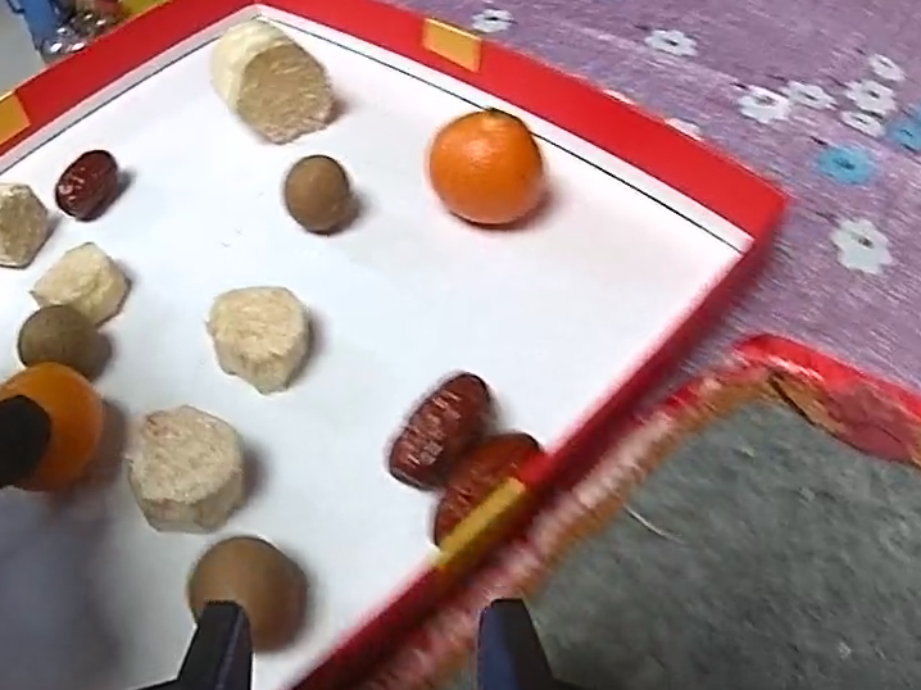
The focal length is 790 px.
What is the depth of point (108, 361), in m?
0.221
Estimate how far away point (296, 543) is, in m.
0.182
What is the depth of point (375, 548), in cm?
17.9
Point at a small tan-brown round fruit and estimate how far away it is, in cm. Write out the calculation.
Position in the image: (243, 568)
Edges: (197, 561), (302, 617)
Span in pixels = √((302 - 197)² + (617 - 561)²) = 119 px
Actual span ≈ 2.5 cm
Distance = focal length · actual span / span in pixels = 790 · 2.5 / 119 = 16.6 cm
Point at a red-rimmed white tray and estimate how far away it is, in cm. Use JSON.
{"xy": [50, 603], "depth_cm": 18.1}
